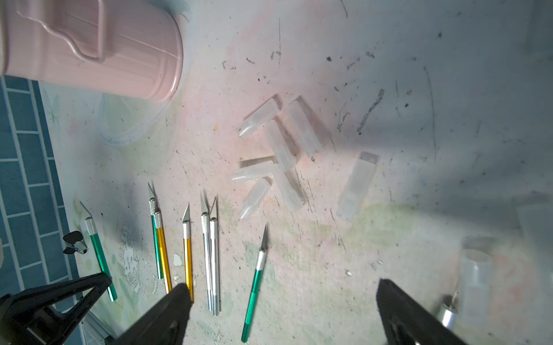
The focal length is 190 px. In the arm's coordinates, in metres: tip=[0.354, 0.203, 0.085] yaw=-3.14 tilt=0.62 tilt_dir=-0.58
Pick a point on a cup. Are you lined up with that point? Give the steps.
Cup: at (90, 51)
Spot straight below the gripper: (326, 234)
Offset right in the picture: about -0.161 m
Offset up in the picture: about 0.131 m
Picture right, in the arm's axes = (cos(yaw), sin(yaw)) = (cos(-3.14), sin(-3.14)) = (-1.000, -0.002)
Picture up, in the arm's axes = (-sin(yaw), cos(yaw)) = (0.002, -1.000)
Move = offset right * picture right + offset up * picture up = -0.161 * (-1.000, -0.002) + 0.131 * (0.002, -1.000) = (0.161, -0.131) m
Target = tip + move = (0.354, 0.203) + (0.161, -0.131) = (0.515, 0.072) m
Distance to move = sqrt(0.161^2 + (-0.131)^2) = 0.208 m
Lined up (within 0.02 m)? 0.208 >= 0.02, so no
